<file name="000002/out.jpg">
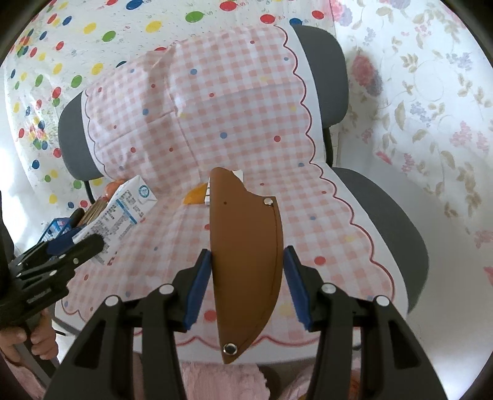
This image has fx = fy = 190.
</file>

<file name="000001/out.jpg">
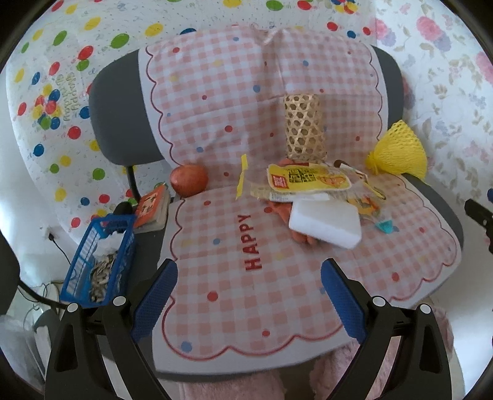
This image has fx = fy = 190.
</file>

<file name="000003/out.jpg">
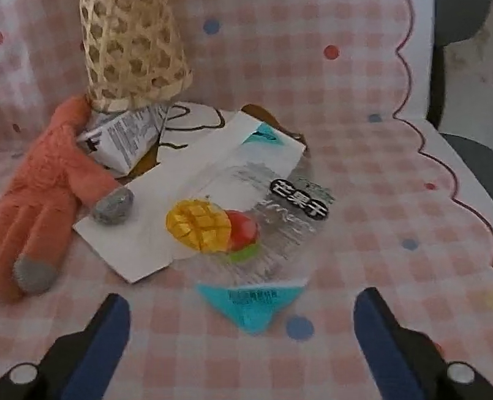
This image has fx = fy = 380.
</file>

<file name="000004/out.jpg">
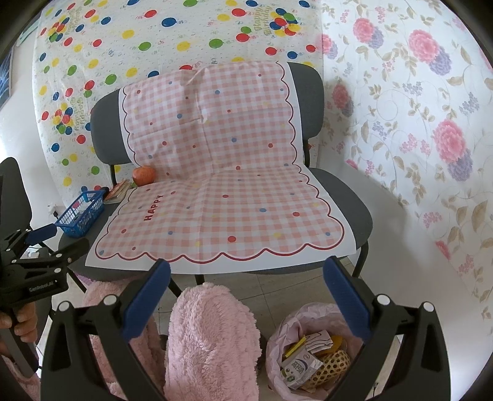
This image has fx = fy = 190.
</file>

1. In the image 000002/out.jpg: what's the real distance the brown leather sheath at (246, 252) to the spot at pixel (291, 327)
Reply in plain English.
About 4.5 in.
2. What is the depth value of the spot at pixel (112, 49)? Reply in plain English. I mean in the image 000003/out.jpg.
10.0 in.
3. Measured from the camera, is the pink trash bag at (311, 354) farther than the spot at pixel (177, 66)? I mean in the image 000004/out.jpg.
no
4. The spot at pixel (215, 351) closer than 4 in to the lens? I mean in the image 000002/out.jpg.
no
